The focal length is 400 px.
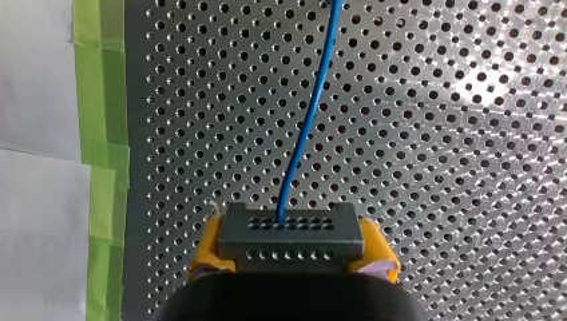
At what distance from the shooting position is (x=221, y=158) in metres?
0.414

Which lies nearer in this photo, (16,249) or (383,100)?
(383,100)

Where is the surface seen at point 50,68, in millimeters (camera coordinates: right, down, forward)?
(-231, -101, 398)

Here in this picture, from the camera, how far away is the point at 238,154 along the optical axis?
0.407 metres

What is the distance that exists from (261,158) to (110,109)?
159mm

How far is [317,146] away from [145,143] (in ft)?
0.581

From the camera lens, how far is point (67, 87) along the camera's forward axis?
402mm

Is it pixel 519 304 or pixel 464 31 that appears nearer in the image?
pixel 464 31

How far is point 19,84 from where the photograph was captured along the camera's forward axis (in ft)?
1.331

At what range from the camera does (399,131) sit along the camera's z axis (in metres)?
0.389

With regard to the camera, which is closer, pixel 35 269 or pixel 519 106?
pixel 519 106

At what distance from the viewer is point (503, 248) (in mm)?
413

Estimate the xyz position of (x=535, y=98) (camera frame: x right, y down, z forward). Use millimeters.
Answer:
(230, -68, 371)

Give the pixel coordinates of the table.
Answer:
[470, 166]

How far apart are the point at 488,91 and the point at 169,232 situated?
1.144 ft

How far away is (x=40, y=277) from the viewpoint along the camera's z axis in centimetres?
47.2

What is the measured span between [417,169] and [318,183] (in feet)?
0.322

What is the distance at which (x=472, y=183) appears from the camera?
0.397m
